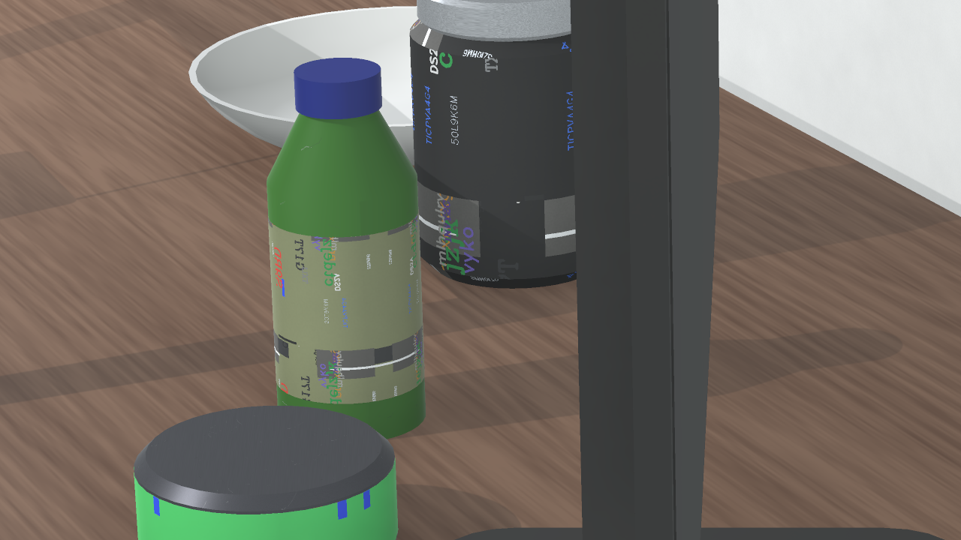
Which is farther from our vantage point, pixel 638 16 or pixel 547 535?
pixel 547 535

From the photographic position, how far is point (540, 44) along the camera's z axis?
1536 mm

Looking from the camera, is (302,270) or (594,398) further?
(302,270)

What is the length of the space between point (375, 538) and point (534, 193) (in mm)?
268

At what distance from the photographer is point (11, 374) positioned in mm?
1499

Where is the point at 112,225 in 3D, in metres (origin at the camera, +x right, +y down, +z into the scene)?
(-0.149, -0.018, 1.655)

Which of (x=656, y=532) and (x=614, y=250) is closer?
(x=656, y=532)

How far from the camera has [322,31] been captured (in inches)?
71.47

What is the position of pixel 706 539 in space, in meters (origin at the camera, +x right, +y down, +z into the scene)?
(0.073, 0.087, 1.313)

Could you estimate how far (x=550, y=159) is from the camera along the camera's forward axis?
154.9 centimetres

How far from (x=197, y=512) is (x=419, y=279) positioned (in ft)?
0.541

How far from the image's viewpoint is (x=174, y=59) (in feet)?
6.148

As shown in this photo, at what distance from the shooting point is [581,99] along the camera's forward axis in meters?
1.134

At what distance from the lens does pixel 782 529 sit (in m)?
1.318

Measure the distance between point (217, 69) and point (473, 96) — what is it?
0.252m

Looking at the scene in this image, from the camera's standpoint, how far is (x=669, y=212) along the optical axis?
862mm

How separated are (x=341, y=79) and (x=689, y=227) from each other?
395 millimetres

